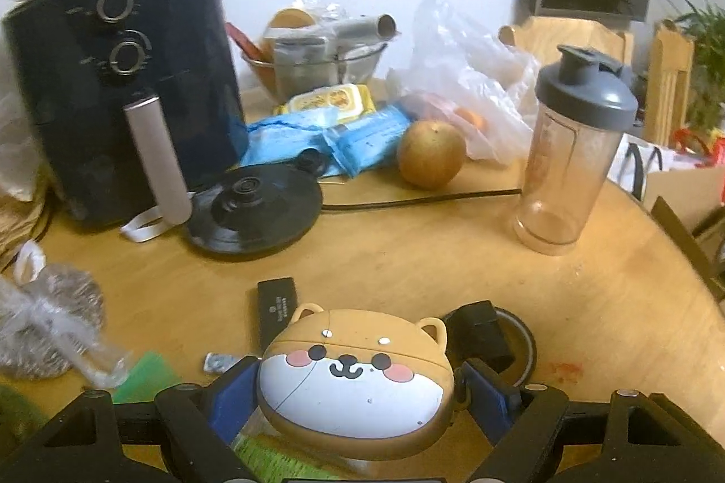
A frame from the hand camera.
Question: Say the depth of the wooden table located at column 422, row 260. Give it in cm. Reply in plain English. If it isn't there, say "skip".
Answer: About 38.5 cm.

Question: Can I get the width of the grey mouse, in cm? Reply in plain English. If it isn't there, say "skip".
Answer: skip

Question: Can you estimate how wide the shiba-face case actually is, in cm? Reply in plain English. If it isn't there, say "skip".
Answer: Best guess: 6.3 cm.

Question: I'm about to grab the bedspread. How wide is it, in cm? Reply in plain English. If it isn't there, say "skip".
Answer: skip

